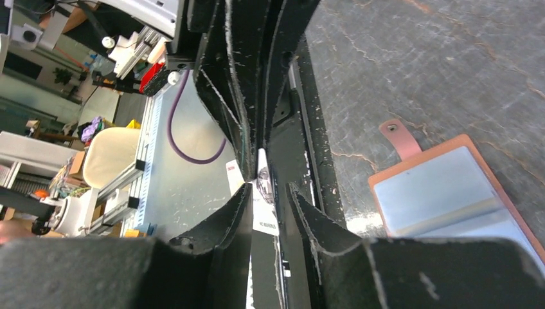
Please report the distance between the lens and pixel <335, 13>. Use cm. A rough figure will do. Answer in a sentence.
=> It's about 45 cm away.
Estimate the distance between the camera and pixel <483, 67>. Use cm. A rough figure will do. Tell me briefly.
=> 27 cm from the camera.
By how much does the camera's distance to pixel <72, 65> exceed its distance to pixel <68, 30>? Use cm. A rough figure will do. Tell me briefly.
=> 334 cm behind.
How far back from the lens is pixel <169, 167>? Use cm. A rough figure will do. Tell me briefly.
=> Depth: 66 cm.
